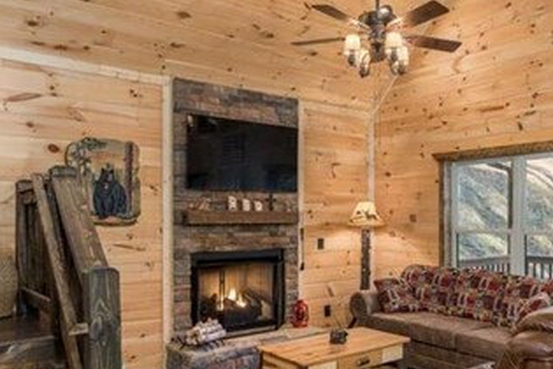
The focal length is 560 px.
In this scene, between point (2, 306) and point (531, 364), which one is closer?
point (531, 364)

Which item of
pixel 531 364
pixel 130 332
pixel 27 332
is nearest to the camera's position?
pixel 531 364

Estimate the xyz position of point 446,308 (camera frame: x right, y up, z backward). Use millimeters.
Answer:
(1684, -1223, -5240)

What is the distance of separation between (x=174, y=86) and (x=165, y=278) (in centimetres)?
183

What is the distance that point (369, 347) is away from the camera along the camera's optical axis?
13.4 feet

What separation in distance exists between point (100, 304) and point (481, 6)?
15.4ft

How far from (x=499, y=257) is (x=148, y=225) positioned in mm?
3619

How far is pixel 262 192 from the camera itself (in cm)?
611

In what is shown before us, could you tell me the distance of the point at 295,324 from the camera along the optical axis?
596 centimetres

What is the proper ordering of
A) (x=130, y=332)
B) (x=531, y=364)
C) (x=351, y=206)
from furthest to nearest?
(x=351, y=206)
(x=130, y=332)
(x=531, y=364)

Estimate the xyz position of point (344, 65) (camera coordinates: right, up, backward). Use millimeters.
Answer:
(799, 1328, -6329)

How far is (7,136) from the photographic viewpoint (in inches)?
192

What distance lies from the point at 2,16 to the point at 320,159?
132 inches

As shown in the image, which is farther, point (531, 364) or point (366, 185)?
point (366, 185)

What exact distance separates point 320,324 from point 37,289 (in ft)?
11.0

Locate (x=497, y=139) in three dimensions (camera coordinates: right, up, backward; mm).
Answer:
(2266, 460, -5449)

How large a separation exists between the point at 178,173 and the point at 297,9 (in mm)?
1930

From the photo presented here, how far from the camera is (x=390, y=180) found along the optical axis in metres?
6.78

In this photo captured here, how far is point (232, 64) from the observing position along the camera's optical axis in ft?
19.0

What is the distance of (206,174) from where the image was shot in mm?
5706

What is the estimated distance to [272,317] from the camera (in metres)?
6.09

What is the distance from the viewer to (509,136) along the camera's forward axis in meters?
5.33
